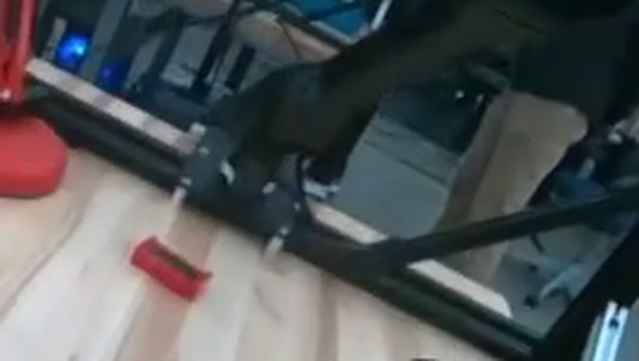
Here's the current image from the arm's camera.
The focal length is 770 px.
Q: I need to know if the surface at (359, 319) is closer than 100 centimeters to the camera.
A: Yes
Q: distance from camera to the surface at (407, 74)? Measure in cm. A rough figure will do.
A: Depth: 65 centimeters.
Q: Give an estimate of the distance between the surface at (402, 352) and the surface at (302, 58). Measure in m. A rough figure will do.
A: About 1.51 meters apart.
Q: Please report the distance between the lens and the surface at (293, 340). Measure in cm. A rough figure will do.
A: About 65 centimeters from the camera.
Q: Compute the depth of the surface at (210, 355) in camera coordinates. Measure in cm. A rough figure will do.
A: Looks like 56 centimeters.
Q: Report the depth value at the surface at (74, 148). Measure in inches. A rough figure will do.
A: I'd estimate 30 inches.
